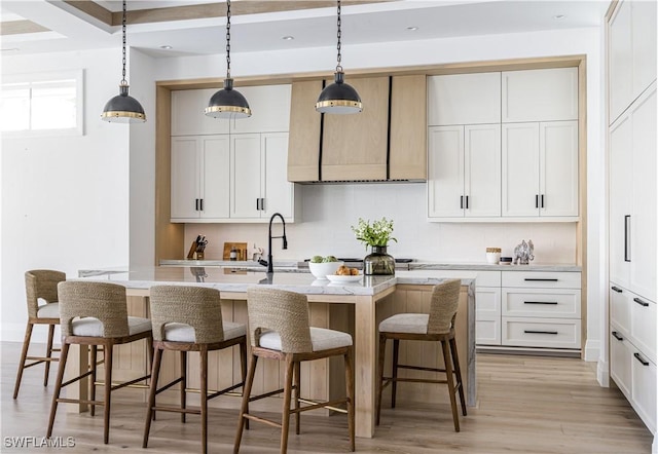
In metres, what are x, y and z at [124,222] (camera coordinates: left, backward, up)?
(2.03, -6.29, 0.05)

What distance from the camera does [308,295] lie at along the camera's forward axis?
3611mm

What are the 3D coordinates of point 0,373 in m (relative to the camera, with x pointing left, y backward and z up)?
(2.62, -5.05, -1.17)

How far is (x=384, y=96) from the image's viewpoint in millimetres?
6301

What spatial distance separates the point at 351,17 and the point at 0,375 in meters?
4.09

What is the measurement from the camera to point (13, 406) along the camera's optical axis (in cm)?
414

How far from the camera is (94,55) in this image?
20.8 ft

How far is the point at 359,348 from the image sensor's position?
357 centimetres

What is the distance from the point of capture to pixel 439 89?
20.6ft

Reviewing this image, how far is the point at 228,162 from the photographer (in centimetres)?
684

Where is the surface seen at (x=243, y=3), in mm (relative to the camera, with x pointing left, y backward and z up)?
(762, -5621, 1984)

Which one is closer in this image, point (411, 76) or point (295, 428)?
point (295, 428)

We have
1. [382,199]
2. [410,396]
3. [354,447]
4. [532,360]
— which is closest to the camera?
[354,447]

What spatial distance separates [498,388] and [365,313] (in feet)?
5.52

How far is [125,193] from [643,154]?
4.65 metres

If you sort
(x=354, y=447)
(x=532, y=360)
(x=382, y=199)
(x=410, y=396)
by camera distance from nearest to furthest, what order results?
(x=354, y=447)
(x=410, y=396)
(x=532, y=360)
(x=382, y=199)

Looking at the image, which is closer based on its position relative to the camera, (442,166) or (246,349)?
(246,349)

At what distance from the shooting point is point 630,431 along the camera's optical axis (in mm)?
3662

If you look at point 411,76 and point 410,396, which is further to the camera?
point 411,76

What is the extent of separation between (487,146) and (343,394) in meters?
3.17

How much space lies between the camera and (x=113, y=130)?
6305 mm

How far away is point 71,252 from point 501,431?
4.66 m

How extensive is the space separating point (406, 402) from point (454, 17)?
3244 mm
